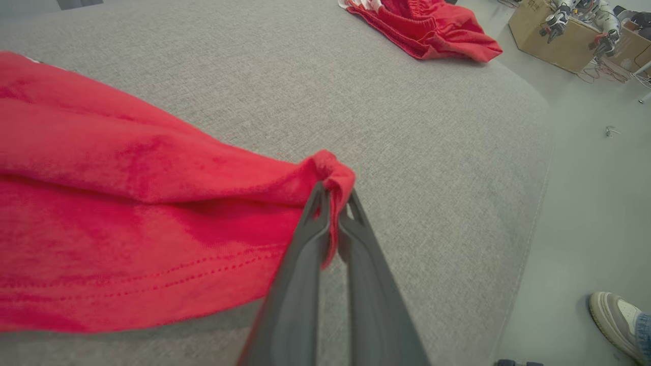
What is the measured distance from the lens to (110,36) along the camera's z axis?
19.9 centimetres

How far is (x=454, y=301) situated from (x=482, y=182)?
0.351 ft

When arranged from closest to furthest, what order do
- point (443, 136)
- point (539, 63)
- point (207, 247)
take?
point (207, 247)
point (443, 136)
point (539, 63)

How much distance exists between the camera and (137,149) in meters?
0.115

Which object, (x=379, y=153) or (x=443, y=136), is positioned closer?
(x=379, y=153)

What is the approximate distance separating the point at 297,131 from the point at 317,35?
0.507 feet

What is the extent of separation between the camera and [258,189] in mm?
124

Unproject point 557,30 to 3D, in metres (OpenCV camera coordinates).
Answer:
(1.248, -0.772, 1.256)

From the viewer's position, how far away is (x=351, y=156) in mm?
173

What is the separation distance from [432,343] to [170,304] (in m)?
0.129

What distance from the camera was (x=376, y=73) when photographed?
246 millimetres

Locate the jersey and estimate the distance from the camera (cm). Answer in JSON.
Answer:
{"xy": [127, 203], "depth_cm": 11.7}

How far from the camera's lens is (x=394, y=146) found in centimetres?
19.1

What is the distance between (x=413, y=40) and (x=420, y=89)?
7.5 cm

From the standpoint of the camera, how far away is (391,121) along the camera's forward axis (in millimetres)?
208

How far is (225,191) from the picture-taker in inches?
4.78

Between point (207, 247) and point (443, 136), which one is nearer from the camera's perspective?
point (207, 247)

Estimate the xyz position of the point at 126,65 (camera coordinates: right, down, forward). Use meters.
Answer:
(-0.144, -0.080, 0.177)
